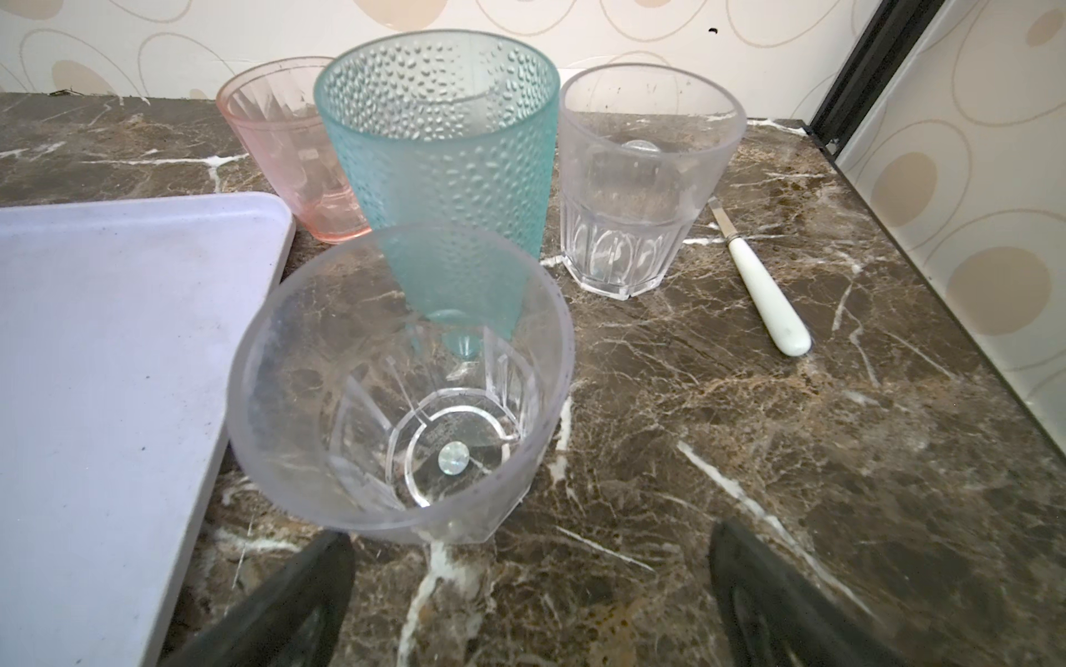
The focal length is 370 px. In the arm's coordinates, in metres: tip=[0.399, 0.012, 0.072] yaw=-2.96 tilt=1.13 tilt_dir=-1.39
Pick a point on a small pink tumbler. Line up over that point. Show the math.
Small pink tumbler: pixel (264, 100)
Where the gripper would land: (526, 577)
Gap right in the image: about -0.151 m
Gap up in the image: about 0.211 m
Image right, in the arm's axes = (cos(yaw), sin(yaw)) = (cos(-2.96), sin(-2.96)) = (-0.984, -0.181)
Image up, in the arm's axes = (-sin(yaw), cos(yaw)) = (0.181, -0.984)
Move = gap right * image right + gap up * image up = -0.151 * (-0.984, -0.181) + 0.211 * (0.181, -0.984) = (0.187, -0.180) m
Target = tip + move = (0.399, 0.012) + (0.187, -0.180) = (0.586, -0.168) m
Distance to move = sqrt(0.187^2 + (-0.180)^2) = 0.260 m
Lined up before the move (within 0.02 m)? 0.260 >= 0.02, so no
